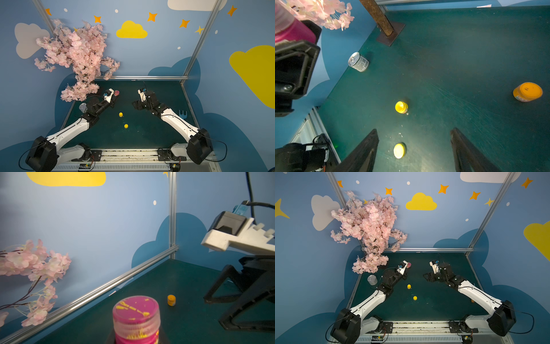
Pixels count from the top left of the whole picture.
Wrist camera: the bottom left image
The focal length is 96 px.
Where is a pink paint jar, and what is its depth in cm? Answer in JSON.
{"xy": [136, 334], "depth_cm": 6.2}
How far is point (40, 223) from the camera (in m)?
0.322
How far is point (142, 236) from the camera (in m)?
0.583
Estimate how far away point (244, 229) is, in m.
0.121
